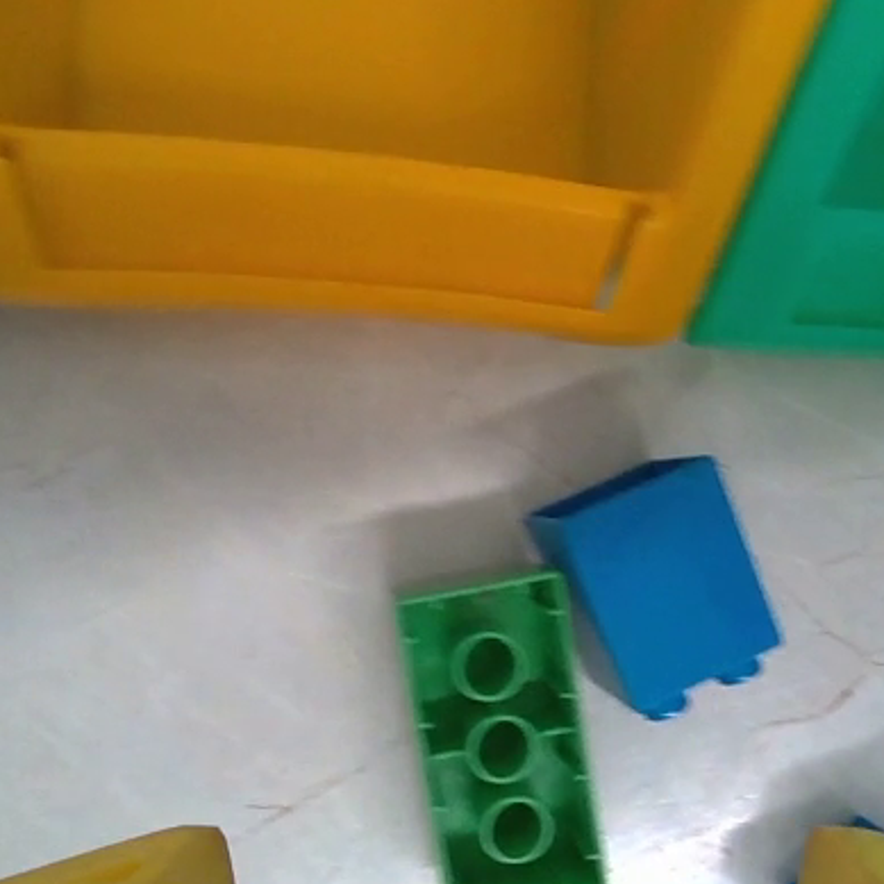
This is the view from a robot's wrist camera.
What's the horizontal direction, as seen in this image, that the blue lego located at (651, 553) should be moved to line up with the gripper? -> Left
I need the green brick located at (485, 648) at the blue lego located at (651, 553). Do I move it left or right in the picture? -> Right
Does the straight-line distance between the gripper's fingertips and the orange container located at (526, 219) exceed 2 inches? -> Yes
